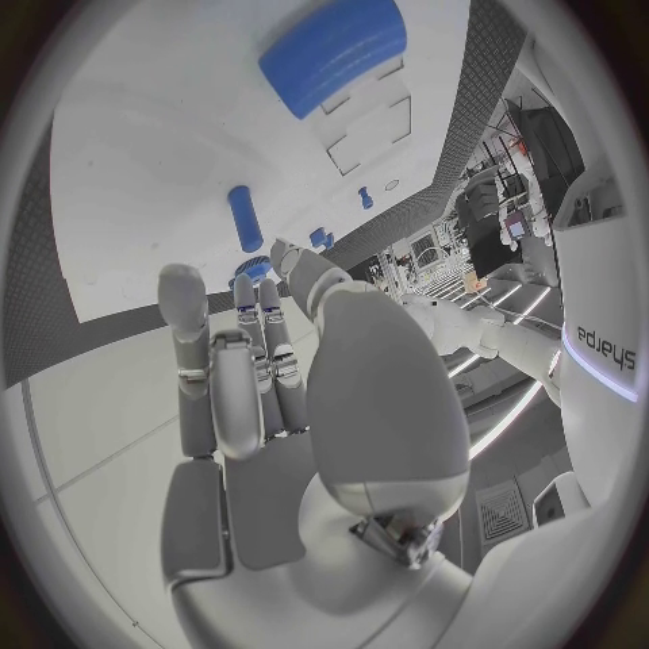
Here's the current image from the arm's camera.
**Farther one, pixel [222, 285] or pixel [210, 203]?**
pixel [222, 285]

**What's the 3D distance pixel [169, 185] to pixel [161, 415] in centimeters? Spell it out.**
one hundred twelve centimetres

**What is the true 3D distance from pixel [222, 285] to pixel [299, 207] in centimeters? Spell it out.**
eighteen centimetres

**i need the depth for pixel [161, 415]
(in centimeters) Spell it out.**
seventy-three centimetres

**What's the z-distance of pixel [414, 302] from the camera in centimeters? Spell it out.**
thirty-three centimetres

